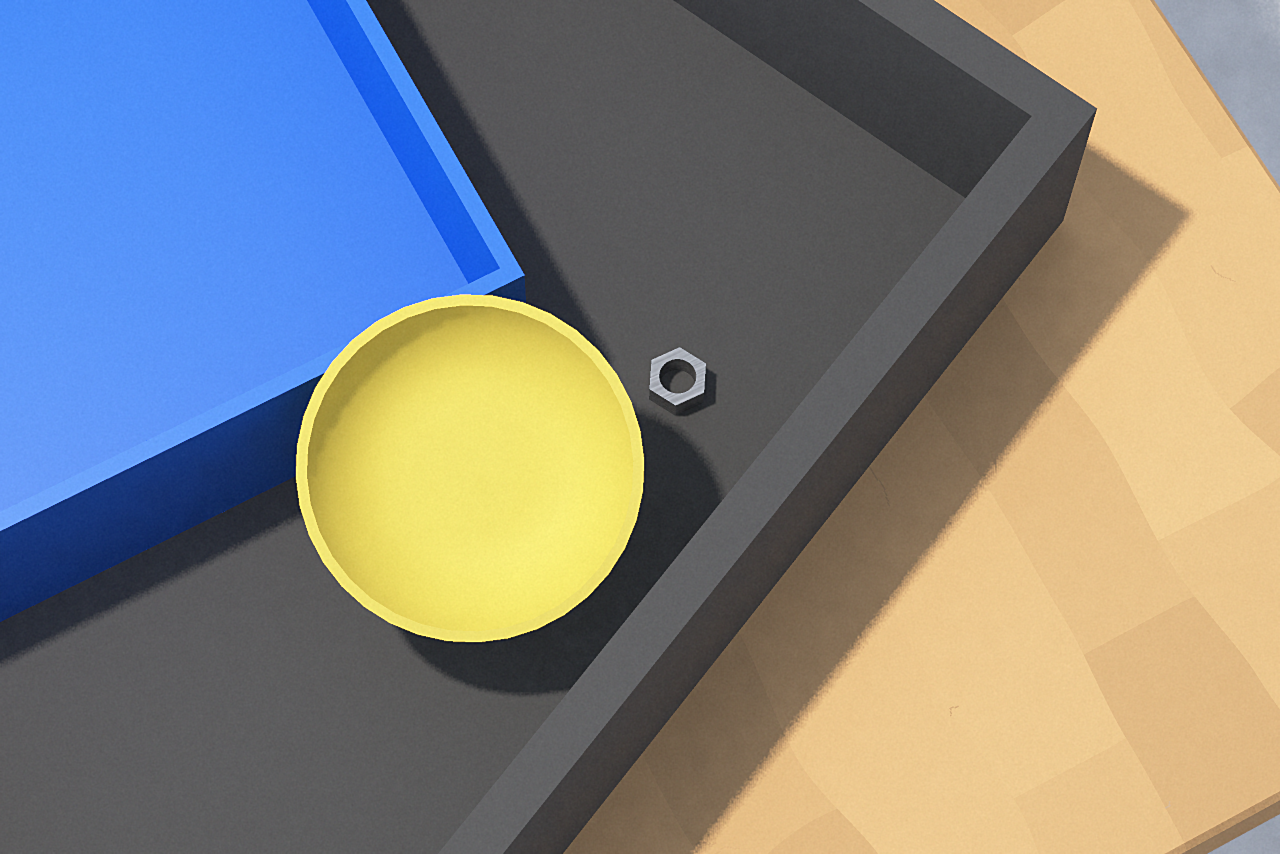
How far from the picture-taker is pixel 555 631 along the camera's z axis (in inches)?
37.27

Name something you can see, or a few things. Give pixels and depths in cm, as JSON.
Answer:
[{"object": "nut", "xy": [671, 364], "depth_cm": 97.2}]

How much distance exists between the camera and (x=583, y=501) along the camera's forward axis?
92.0cm

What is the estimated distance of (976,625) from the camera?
95.2 centimetres

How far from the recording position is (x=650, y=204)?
0.996m

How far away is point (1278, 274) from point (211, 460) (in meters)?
0.325

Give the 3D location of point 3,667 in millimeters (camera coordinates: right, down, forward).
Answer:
(-182, 69, 941)

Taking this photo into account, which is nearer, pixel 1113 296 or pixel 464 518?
pixel 464 518

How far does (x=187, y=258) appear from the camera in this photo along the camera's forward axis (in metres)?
0.985

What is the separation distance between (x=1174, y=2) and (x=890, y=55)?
106.1cm

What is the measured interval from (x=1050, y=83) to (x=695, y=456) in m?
0.150

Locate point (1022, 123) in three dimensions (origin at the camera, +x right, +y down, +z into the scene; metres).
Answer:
(0.109, -0.086, 0.935)

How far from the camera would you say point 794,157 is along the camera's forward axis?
3.289 ft

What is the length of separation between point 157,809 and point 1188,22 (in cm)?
119.5

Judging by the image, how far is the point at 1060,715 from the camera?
94.2cm

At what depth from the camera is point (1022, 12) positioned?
102.5 cm

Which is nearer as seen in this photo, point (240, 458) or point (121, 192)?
point (240, 458)
